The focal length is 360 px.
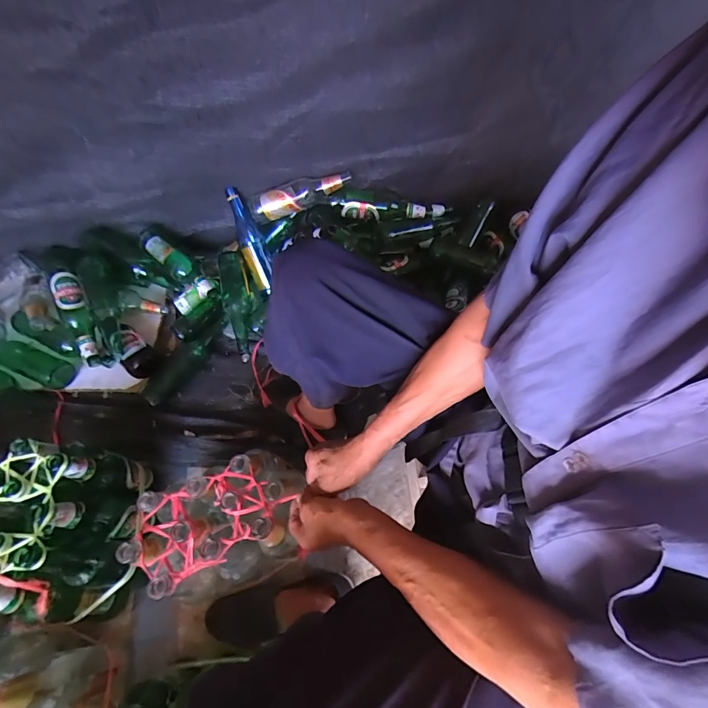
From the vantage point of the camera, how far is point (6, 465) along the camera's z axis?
0.547 meters

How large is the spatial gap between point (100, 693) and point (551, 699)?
0.678 meters

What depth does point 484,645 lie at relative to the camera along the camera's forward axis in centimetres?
27.4

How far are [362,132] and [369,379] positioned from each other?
1.970ft

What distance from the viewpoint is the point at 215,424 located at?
2.685 ft

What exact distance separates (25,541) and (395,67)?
987 millimetres

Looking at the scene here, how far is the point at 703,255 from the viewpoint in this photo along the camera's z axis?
0.186 metres

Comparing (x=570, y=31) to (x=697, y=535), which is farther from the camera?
(x=570, y=31)

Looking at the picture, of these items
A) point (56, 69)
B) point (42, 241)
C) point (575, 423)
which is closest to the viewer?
point (575, 423)

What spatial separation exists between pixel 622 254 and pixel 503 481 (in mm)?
235

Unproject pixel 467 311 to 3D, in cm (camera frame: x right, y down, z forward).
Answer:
(11.6, -4.3, 37.3)

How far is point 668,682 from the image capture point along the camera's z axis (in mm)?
171

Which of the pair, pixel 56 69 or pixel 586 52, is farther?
pixel 586 52

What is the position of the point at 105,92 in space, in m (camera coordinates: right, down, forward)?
(-0.442, -0.465, 0.648)

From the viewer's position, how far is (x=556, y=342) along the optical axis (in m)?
0.250

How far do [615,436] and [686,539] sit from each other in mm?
62

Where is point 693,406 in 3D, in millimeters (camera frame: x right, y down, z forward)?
(171, 26, 183)

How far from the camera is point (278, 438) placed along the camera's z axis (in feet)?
2.685

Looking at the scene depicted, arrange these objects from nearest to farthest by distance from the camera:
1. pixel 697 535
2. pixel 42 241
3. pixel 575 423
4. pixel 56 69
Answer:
1. pixel 697 535
2. pixel 575 423
3. pixel 56 69
4. pixel 42 241

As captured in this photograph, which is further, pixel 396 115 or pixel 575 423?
pixel 396 115

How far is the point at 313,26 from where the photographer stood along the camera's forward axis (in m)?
0.599

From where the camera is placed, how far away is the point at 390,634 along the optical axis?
0.322 metres

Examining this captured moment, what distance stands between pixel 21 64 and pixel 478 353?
35.17 inches
